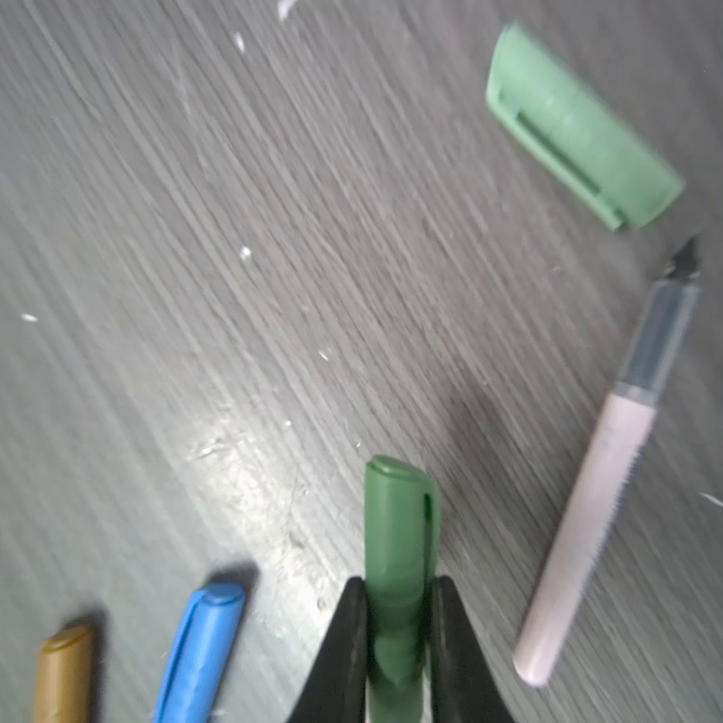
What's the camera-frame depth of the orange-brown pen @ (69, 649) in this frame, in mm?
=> I'd say 125 millimeters.
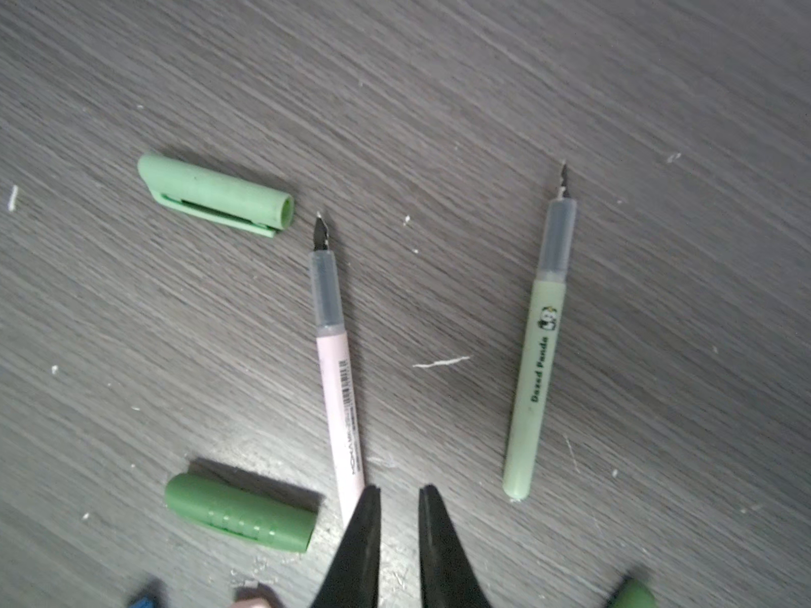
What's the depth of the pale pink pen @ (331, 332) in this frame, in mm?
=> I'd say 130 millimeters.
